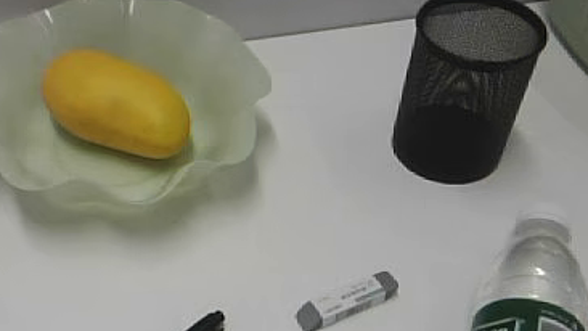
Question: width check, the mango at (102,98) vs 2.6 cm: is it wider
Write 1 for yes and 0 for no.
Answer: 1

Question: What would a ruler say the mango at (102,98) is, lengthwise?
Answer: 11.6 cm

